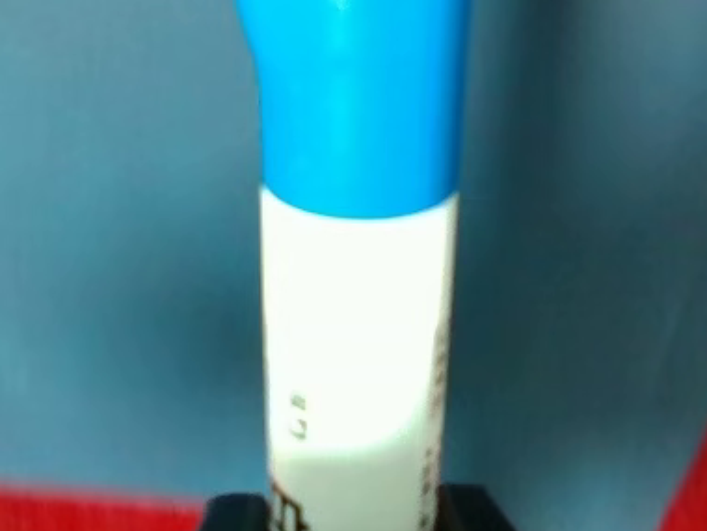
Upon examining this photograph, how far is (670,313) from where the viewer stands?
0.167m

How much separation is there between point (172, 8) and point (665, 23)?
0.062 meters

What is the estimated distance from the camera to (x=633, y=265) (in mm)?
163

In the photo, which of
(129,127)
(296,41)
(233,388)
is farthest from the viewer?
(233,388)

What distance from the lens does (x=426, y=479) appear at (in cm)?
10.1

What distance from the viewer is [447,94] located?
0.084m

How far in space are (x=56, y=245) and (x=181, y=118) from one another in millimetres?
26

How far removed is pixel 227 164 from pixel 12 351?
0.045 meters

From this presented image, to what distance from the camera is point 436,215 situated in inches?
3.46

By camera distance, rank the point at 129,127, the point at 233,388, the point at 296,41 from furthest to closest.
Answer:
1. the point at 233,388
2. the point at 129,127
3. the point at 296,41

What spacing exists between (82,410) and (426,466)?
0.086m

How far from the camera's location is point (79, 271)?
159 mm

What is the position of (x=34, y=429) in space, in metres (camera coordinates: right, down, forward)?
(-0.049, 0.025, 0.172)

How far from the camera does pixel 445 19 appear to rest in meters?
0.080

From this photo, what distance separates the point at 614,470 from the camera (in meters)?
0.181

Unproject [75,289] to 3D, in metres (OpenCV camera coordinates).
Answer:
(-0.040, 0.003, 0.161)

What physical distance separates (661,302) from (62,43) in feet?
0.298

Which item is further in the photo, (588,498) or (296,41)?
(588,498)

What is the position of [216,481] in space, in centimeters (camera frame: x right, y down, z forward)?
(-2.2, 3.4, 17.9)

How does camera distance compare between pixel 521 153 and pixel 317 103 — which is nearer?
pixel 317 103

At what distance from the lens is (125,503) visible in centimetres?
20.2

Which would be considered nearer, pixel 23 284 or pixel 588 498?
pixel 23 284

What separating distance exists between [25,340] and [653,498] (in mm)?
101
